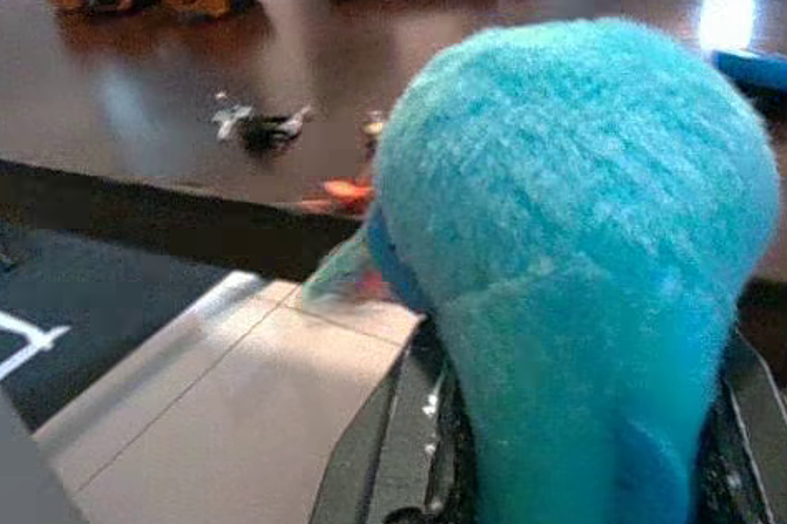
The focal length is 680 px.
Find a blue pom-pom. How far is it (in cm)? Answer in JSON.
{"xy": [570, 267], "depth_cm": 7.0}
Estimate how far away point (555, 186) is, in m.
0.07
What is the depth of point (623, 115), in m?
0.08
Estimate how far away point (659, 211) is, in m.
0.07
